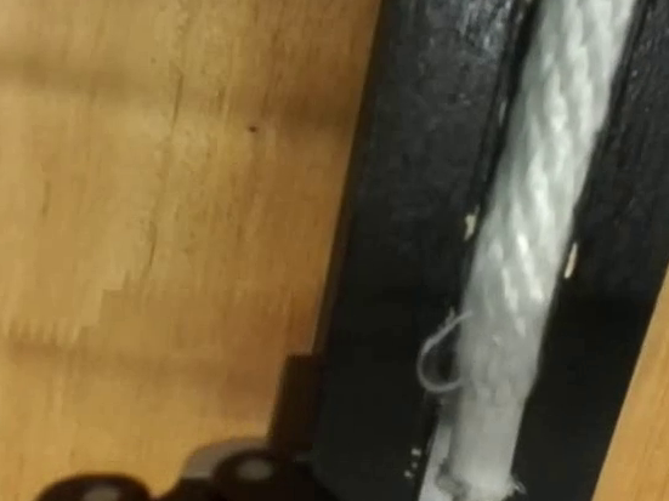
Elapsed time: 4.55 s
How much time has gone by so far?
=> 4.55 s have gone by.
How far is the spot at pixel (368, 466) from me, looking through this camera? No need to be exact.
=> Roughly 18 cm
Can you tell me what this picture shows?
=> It's a slightly blurry close-up of a white twisted rope lying along a black strip, with a light wooden surface around it and some dark rounded parts at the bottom edge.
What is the distance between the spot at pixel (230, 376) and the black bar at (423, 177), measured point to point? No need to be exact.
=> Roughly 10 cm
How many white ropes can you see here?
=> There is one white rope.
Is the black bar at (423, 177) less than 8 cm out from the lens?
=> No
